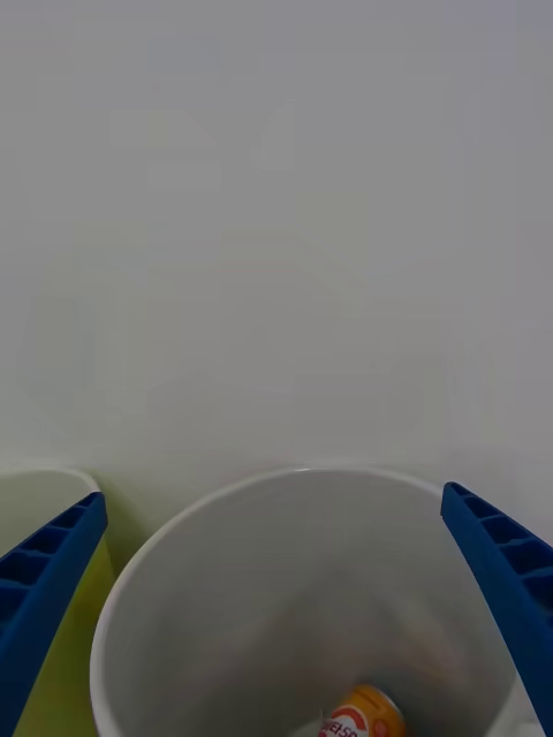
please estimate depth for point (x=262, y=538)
Somewhere near 12 in.
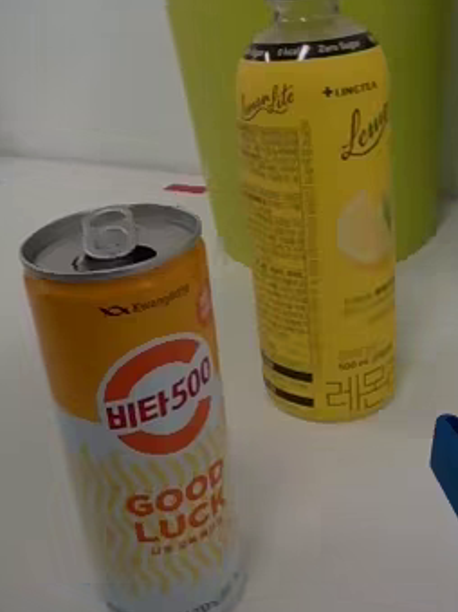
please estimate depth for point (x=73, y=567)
Somewhere near 11 in.
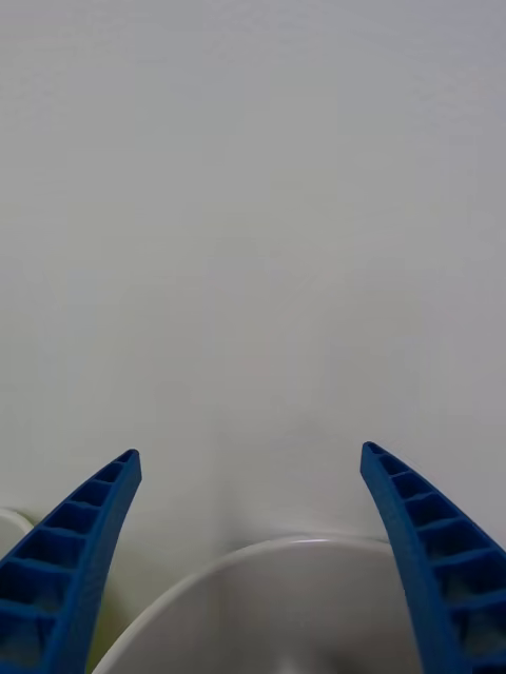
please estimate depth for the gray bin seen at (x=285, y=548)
Somewhere near 9 in.
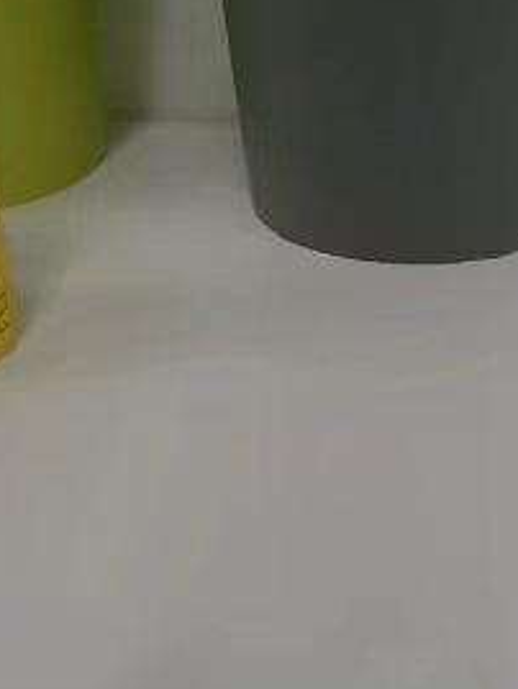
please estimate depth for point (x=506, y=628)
Somewhere near 10 in.
